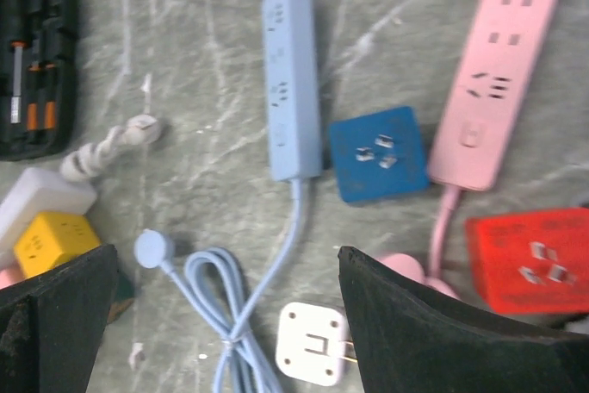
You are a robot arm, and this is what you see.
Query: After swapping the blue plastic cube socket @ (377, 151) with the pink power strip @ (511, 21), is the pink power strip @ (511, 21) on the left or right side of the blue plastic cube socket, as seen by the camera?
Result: left
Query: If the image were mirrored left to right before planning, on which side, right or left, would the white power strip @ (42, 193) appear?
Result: right
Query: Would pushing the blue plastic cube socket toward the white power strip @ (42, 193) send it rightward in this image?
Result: no
